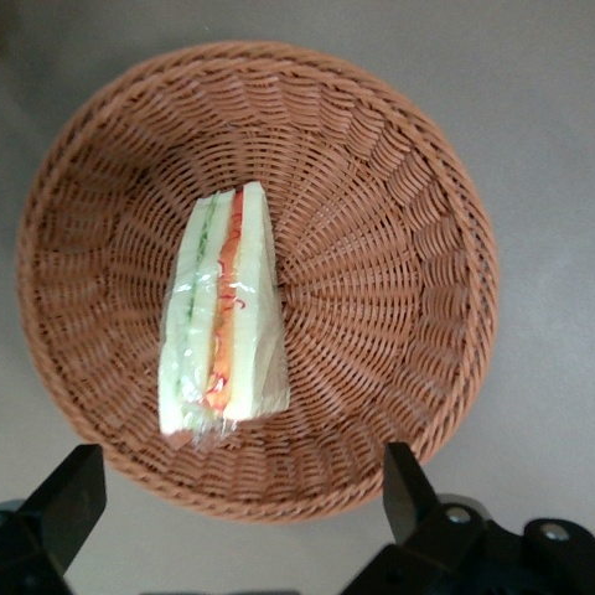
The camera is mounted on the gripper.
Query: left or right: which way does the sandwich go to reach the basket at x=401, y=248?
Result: right
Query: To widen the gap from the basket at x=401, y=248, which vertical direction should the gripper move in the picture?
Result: down
